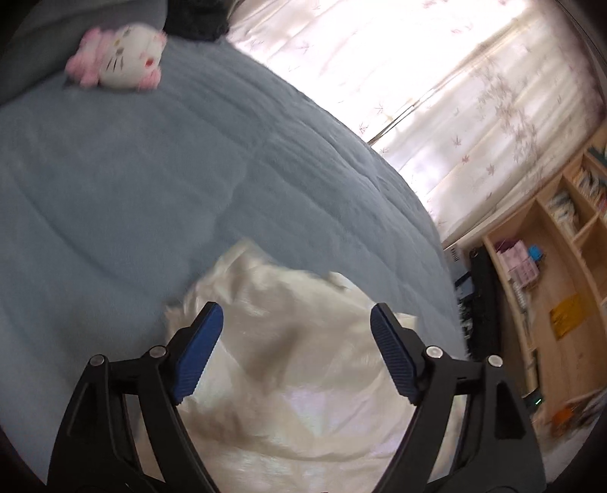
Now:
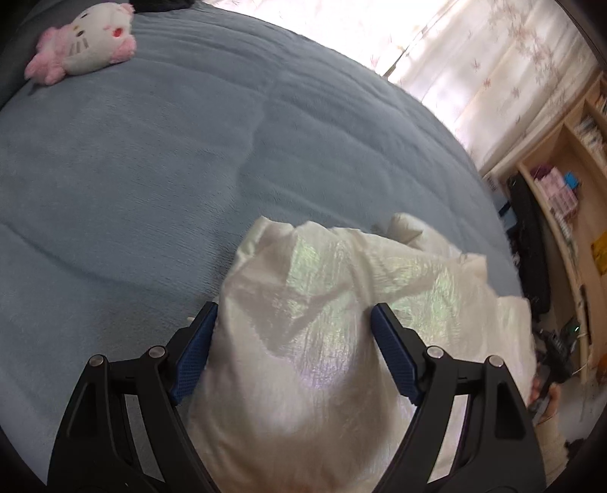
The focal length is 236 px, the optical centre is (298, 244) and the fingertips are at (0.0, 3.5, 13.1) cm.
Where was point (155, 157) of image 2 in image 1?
[157, 189]
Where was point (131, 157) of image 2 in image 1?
[139, 184]
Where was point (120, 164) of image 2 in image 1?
[130, 187]
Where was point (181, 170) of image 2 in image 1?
[174, 206]
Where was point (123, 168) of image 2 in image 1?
[133, 191]
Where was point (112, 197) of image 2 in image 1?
[124, 211]
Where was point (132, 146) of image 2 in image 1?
[141, 174]
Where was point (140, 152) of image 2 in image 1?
[146, 181]
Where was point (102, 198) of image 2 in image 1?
[117, 210]
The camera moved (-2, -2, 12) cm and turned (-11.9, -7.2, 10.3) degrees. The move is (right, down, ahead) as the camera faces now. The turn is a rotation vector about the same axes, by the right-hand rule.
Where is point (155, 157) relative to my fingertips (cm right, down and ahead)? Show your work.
In image 1: (157, 189)
Lens distortion: too large to triangulate
Depth by eye ≈ 21.5 cm
Right of the camera ≈ -15.9 cm
Down from the camera ≈ -9.7 cm
From the fingertips = (right, down, depth) − fingertips = (-15.9, -9.7, 21.5) − (0.0, 3.5, 13.1) = (-15.9, -13.2, 8.4) cm
Between the fingers? no
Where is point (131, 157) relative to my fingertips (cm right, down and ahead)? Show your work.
In image 1: (139, 184)
Lens distortion: too large to triangulate
Depth by eye ≈ 20.0 cm
Right of the camera ≈ -18.5 cm
Down from the camera ≈ -9.6 cm
From the fingertips = (right, down, depth) − fingertips = (-18.5, -9.6, 20.0) − (0.0, 3.5, 13.1) = (-18.5, -13.1, 6.9) cm
Between the fingers? no
